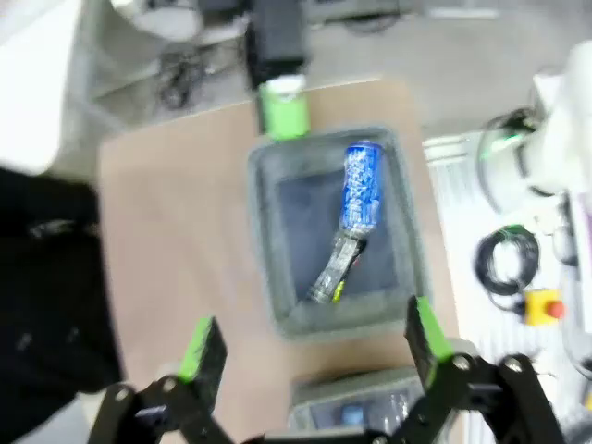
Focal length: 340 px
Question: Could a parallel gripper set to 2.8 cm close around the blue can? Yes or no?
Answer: No.

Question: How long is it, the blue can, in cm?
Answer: 14.2 cm.

